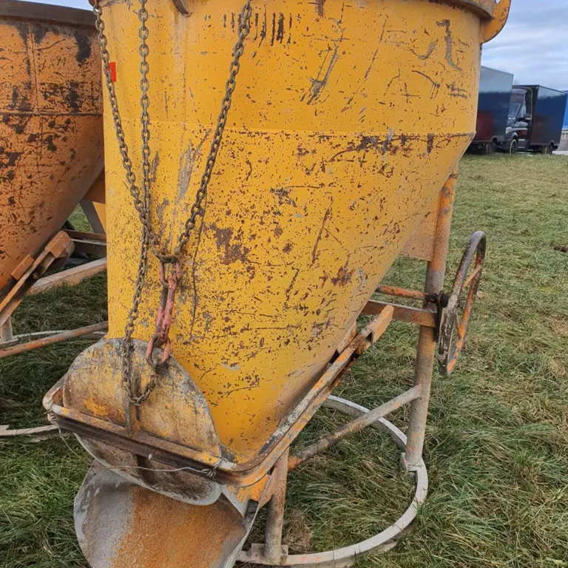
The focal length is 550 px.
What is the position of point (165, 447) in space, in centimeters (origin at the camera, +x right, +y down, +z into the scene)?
(-27, 38, 126)

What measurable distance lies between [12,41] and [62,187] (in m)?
0.57

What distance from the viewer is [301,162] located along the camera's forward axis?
3.96ft

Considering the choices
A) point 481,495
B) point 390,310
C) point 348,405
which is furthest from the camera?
point 348,405

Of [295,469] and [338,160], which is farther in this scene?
[295,469]

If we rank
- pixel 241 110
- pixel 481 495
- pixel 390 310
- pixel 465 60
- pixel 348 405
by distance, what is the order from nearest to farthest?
pixel 241 110
pixel 465 60
pixel 390 310
pixel 481 495
pixel 348 405

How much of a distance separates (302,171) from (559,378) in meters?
2.76

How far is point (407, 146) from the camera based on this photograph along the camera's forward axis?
134cm

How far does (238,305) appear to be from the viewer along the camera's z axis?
1.29m

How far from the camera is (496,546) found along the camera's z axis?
2.04 meters

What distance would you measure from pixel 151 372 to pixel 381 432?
176cm

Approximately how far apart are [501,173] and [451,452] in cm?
1193

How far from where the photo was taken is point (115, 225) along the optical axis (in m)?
1.43

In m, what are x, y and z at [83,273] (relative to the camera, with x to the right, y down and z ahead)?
(-1.66, -0.09, 4.54)

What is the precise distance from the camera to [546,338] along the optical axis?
3.81 metres

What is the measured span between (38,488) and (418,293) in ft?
5.72

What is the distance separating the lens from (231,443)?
1.43 meters

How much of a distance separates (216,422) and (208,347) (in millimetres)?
212

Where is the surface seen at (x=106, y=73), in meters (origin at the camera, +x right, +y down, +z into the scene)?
(-0.42, -0.49, 1.28)

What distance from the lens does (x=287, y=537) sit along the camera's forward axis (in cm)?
205

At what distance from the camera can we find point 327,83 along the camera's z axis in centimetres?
119

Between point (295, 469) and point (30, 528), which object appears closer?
point (30, 528)
